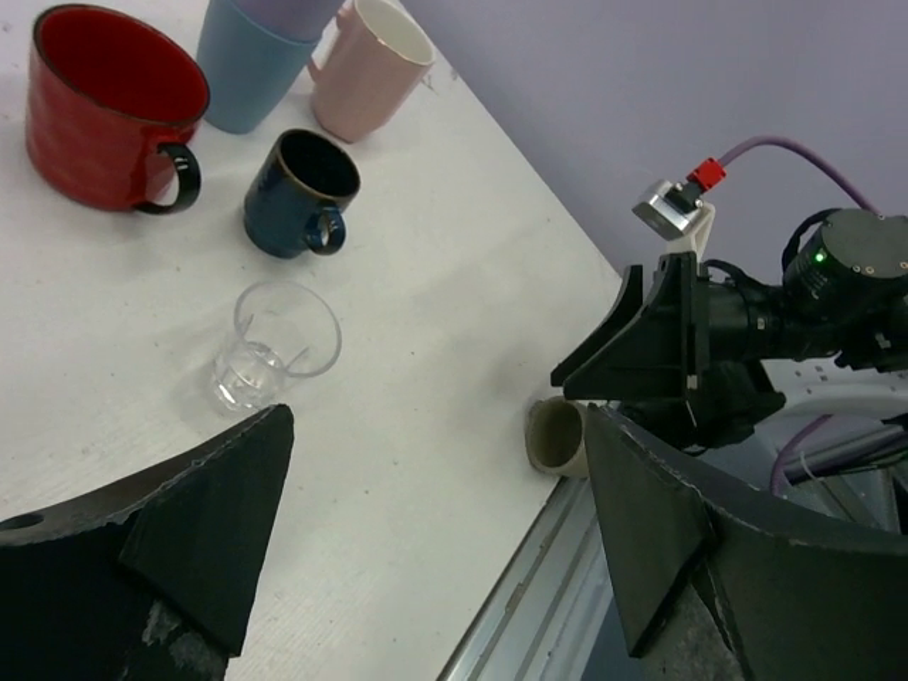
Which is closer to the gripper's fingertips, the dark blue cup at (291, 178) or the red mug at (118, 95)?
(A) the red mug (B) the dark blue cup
B
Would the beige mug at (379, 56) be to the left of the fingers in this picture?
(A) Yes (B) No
A
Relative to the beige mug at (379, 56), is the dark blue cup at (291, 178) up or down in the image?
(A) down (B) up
A
